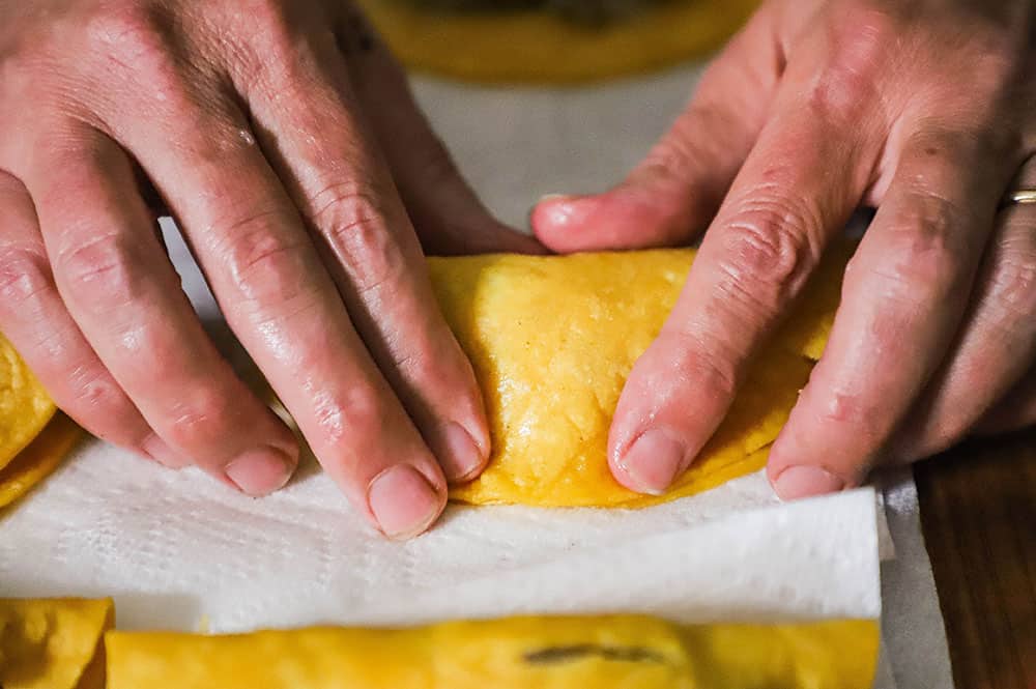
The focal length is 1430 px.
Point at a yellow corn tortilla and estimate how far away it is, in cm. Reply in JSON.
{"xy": [587, 365], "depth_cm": 26.1}
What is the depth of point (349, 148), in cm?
26.0
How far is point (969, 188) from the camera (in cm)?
25.5
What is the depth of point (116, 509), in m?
0.26
